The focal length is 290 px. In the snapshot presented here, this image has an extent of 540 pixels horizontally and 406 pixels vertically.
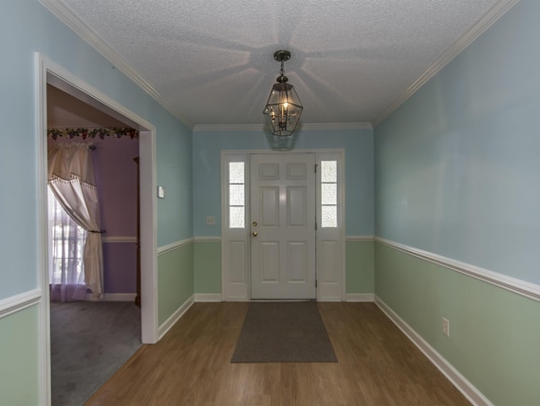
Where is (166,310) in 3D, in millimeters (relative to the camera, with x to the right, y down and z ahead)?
(-1118, 1164, 3150)

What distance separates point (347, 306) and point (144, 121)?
3253mm

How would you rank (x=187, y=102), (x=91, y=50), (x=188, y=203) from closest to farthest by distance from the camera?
(x=91, y=50) < (x=187, y=102) < (x=188, y=203)

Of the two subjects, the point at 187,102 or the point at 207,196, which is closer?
the point at 187,102

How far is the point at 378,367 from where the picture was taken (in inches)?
92.1

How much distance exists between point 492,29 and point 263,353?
295 centimetres

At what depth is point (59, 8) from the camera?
1648 mm

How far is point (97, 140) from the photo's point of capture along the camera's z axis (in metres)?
4.18

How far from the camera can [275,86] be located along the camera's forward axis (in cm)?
205

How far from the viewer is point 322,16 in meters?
1.70

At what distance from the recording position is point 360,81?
260 cm

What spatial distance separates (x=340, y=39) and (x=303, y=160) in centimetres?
216

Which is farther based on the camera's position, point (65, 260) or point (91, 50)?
point (65, 260)

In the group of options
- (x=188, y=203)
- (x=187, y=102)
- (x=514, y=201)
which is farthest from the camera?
(x=188, y=203)

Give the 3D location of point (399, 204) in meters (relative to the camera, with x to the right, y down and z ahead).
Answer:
(1.43, 0.02, 3.10)

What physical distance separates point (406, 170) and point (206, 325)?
2.76 m

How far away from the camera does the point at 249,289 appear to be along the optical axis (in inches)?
160

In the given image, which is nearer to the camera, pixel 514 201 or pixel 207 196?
pixel 514 201

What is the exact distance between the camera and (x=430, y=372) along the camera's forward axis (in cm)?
224

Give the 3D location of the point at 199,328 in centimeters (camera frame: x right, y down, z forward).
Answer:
(-77, 138, 319)

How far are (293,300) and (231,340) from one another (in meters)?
1.35

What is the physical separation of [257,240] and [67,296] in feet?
9.19

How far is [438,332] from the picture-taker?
2.29 metres
